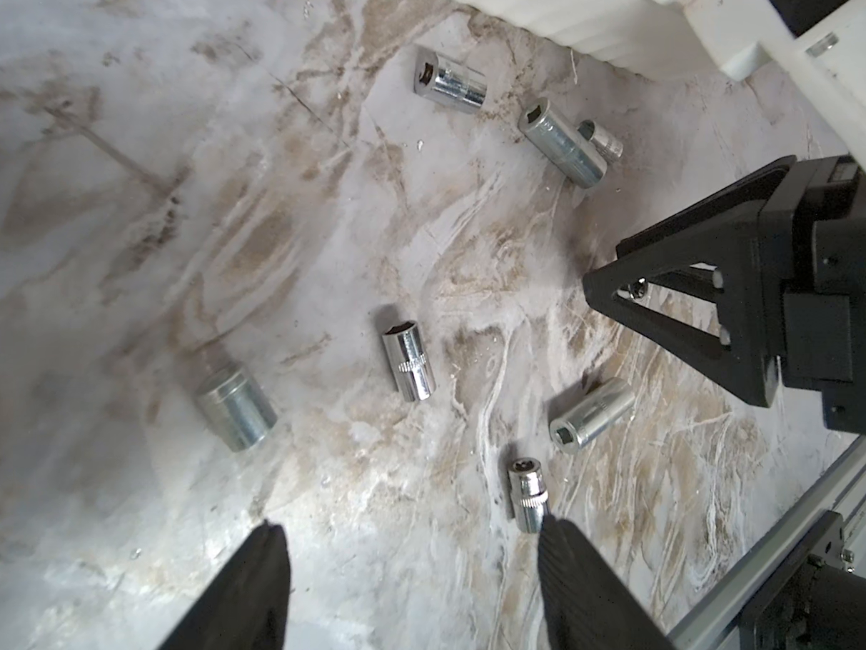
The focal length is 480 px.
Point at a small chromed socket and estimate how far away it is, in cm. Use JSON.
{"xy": [450, 85], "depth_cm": 18.2}
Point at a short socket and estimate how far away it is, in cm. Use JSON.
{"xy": [403, 341], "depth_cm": 16.9}
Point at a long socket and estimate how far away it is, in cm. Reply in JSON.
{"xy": [545, 126], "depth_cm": 21.1}
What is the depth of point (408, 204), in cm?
18.5
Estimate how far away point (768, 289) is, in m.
0.16
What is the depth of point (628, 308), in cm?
21.2
